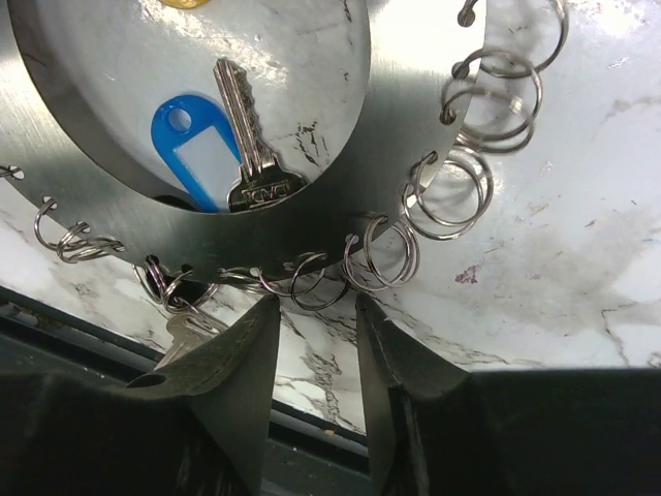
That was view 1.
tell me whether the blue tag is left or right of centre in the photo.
left

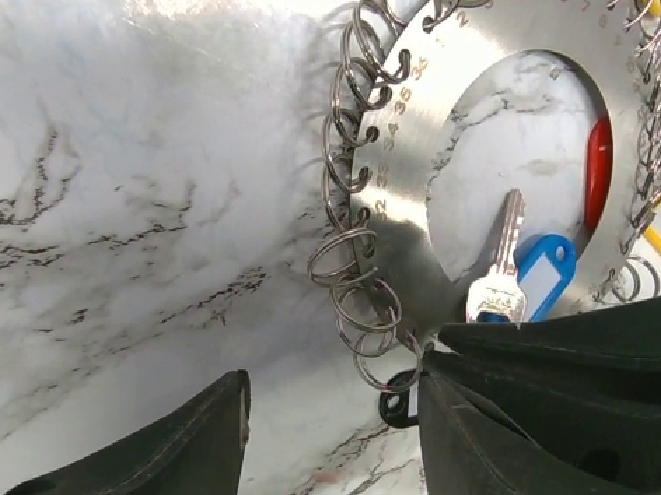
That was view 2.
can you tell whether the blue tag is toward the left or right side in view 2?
right

